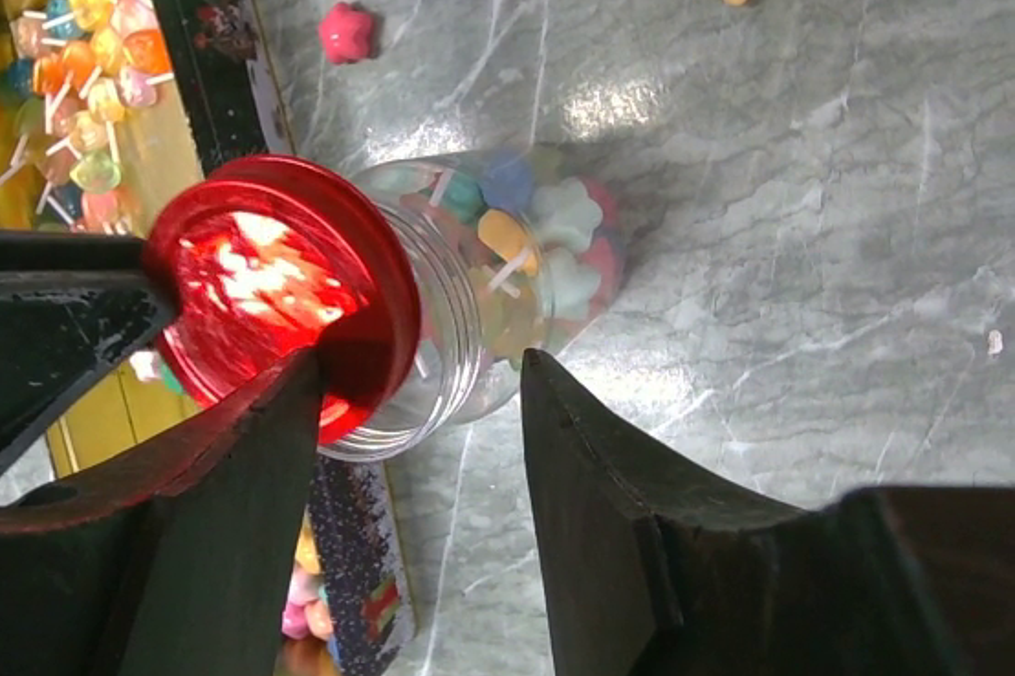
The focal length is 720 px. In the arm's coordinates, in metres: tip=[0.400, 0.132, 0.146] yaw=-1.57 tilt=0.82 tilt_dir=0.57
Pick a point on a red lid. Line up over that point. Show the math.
Red lid: at (279, 262)
Where the gripper would land: (416, 367)
Offset right in the image ~ -0.026 m
Offset up in the image ~ 0.022 m
Image right, in the arm's axes = (cos(yaw), sin(yaw)) = (cos(-1.57), sin(-1.57)) = (0.001, -1.000)
Image up, in the arm's axes = (-sin(yaw), cos(yaw)) = (1.000, 0.001)
Move = offset right * image right + offset up * image up = -0.026 * (0.001, -1.000) + 0.022 * (1.000, 0.001) = (0.022, 0.026) m
Goal = tip + move = (0.400, 0.132) + (0.022, 0.026) = (0.422, 0.158) m
Length of the move = sqrt(0.022**2 + 0.026**2) = 0.034 m
Lined up before the move (within 0.02 m)? 0.034 >= 0.02, so no
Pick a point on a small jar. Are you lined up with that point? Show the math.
Small jar: at (508, 240)
Where the gripper would land: (416, 367)
Offset right in the image ~ -0.011 m (as if seen from straight overhead; perspective puts the point's pixel right of the landing spot)
Offset up in the image ~ 0.017 m
Image right, in the arm's axes = (cos(yaw), sin(yaw)) = (cos(-1.57), sin(-1.57)) = (0.001, -1.000)
Image up, in the arm's axes = (-sin(yaw), cos(yaw)) = (1.000, 0.001)
Move = offset right * image right + offset up * image up = -0.011 * (0.001, -1.000) + 0.017 * (1.000, 0.001) = (0.017, 0.011) m
Goal = tip + move = (0.400, 0.132) + (0.017, 0.011) = (0.417, 0.143) m
Length of the move = sqrt(0.017**2 + 0.011**2) = 0.02025 m
Lined up (within 0.02 m)? 0.02025 >= 0.02, so no
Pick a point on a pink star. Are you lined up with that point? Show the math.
Pink star: at (345, 30)
Where the gripper would land: (416, 367)
Offset right in the image ~ -0.106 m
Offset up in the image ~ 0.085 m
Image right, in the arm's axes = (cos(yaw), sin(yaw)) = (cos(-1.57), sin(-1.57)) = (0.001, -1.000)
Image up, in the arm's axes = (-sin(yaw), cos(yaw)) = (1.000, 0.001)
Move = offset right * image right + offset up * image up = -0.106 * (0.001, -1.000) + 0.085 * (1.000, 0.001) = (0.085, 0.106) m
Goal = tip + move = (0.400, 0.132) + (0.085, 0.106) = (0.485, 0.238) m
Length of the move = sqrt(0.085**2 + 0.106**2) = 0.136 m
Lined up (within 0.02 m)? 0.136 >= 0.02, so no
